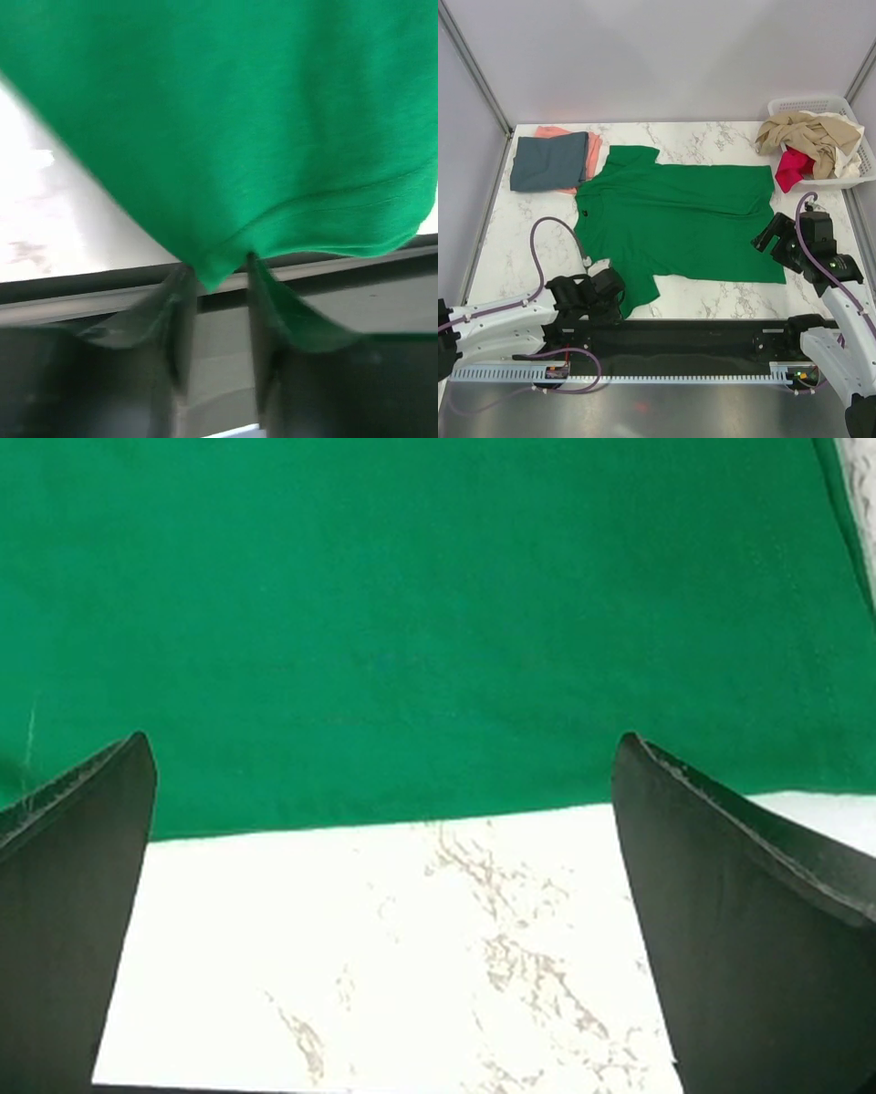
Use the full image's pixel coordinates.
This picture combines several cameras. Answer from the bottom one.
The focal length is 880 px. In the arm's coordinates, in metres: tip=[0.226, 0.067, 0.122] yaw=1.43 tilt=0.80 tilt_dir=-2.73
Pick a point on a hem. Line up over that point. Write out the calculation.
Hem: at (508, 805)
Going straight down, the gripper lands at: (570, 641)
Gap right in the image ~ -0.018 m
Gap up in the image ~ -0.052 m
Image right, in the arm's axes = (cos(yaw), sin(yaw)) = (cos(1.43), sin(1.43)) = (0.140, 0.990)
Image up, in the arm's axes = (-sin(yaw), cos(yaw)) = (-0.990, 0.140)
Move = gap right * image right + gap up * image up = -0.018 * (0.140, 0.990) + (-0.052) * (-0.990, 0.140) = (0.049, -0.025) m
Target = tip + move = (0.226, 0.067) + (0.049, -0.025) = (0.275, 0.042) m
Distance to move = sqrt(0.049**2 + (-0.025)**2) = 0.055 m
Lined up to begin with (within 0.02 m)? 0.055 >= 0.02, so no
